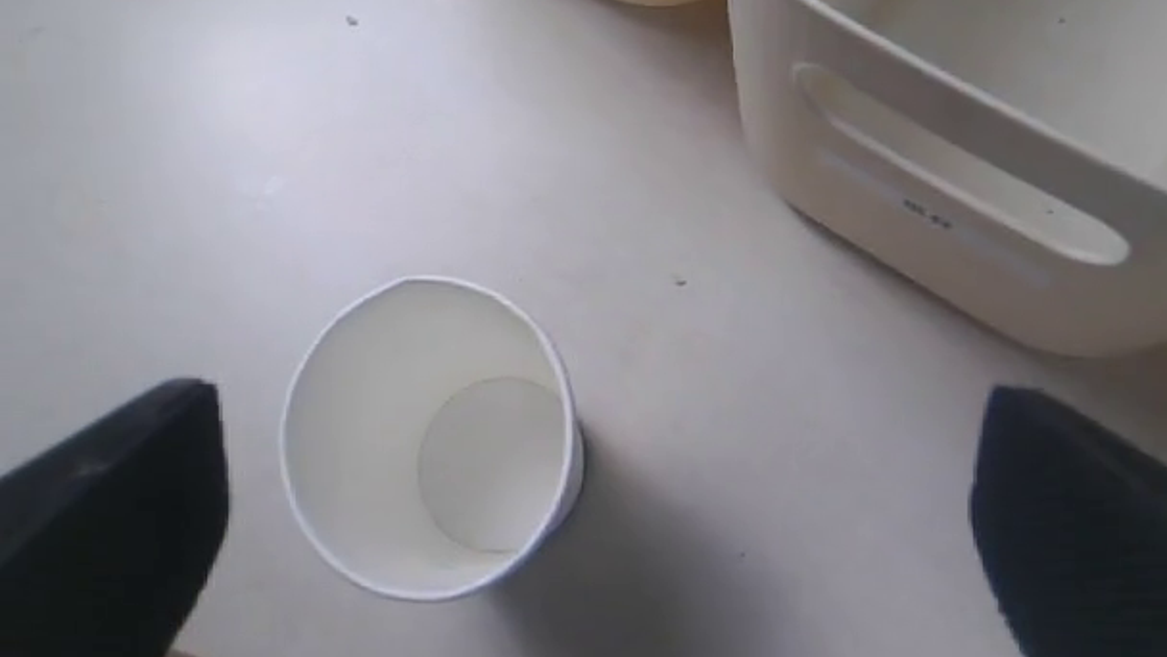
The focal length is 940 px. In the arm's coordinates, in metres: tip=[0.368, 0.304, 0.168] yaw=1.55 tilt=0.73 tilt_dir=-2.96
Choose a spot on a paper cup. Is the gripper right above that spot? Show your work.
Paper cup: pixel (432, 456)
Going straight down, the gripper lands at: (700, 506)
Offset right in the picture ~ -0.086 m
Offset up in the picture ~ 0.015 m
Picture right, in the arm's axes = (cos(yaw), sin(yaw)) = (cos(1.55), sin(1.55)) = (0.021, 1.000)
Picture up, in the arm's axes = (-sin(yaw), cos(yaw)) = (-1.000, 0.021)
Move = offset right * picture right + offset up * picture up = -0.086 * (0.021, 1.000) + 0.015 * (-1.000, 0.021) = (-0.017, -0.086) m
Goal = tip + move = (0.368, 0.304) + (-0.017, -0.086) = (0.351, 0.218) m
Distance to move = sqrt((-0.017)**2 + (-0.086)**2) = 0.088 m
Lined up (within 0.02 m)? 0.088 >= 0.02, so no
